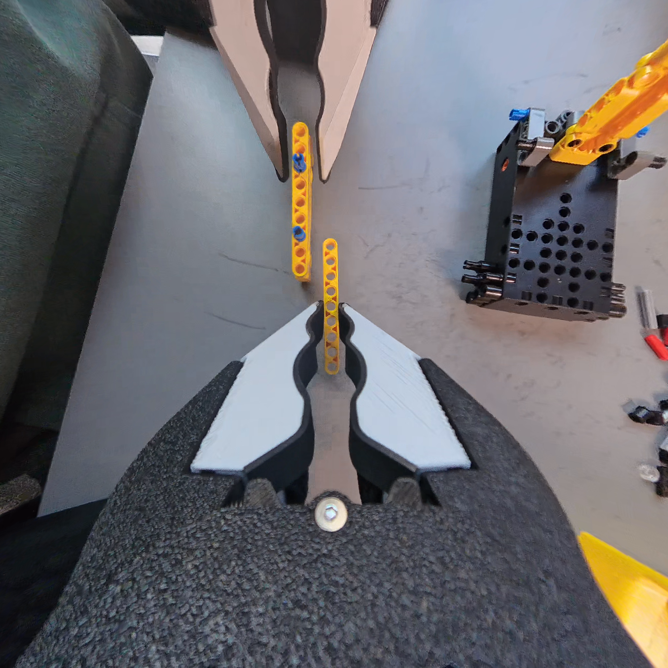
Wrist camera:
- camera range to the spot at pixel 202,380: 17 centimetres
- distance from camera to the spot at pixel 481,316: 17 centimetres
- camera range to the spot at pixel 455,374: 17 centimetres
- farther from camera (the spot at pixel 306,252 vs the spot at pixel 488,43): the spot at pixel 488,43
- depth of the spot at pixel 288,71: 19 centimetres
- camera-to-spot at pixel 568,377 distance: 17 centimetres
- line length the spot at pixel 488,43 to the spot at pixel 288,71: 14 centimetres
